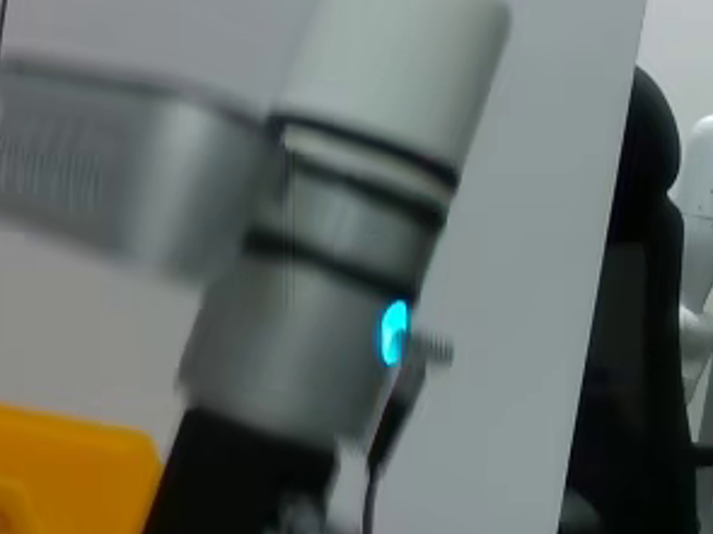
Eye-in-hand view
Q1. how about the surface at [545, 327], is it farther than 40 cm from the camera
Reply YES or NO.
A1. YES

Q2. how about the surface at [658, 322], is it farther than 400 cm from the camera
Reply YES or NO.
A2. NO

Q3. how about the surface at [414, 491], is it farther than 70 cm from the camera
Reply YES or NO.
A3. YES

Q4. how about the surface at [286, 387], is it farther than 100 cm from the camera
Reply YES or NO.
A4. NO

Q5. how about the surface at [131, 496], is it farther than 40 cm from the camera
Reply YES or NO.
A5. YES

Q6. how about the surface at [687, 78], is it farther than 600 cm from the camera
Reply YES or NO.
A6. NO

